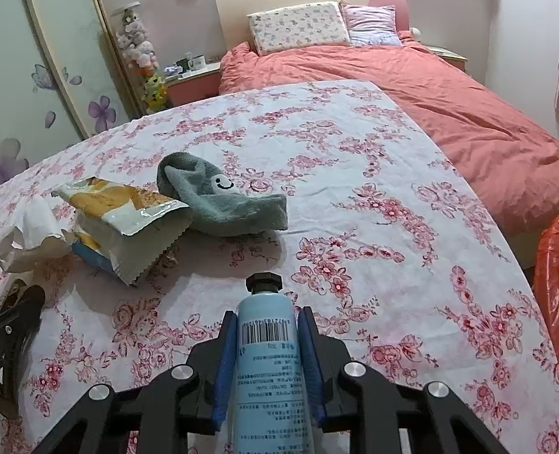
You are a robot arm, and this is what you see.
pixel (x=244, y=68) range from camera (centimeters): 137
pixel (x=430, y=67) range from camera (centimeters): 125
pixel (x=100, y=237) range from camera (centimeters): 14
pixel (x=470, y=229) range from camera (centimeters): 15
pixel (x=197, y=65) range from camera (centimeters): 177
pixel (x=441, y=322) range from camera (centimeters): 11
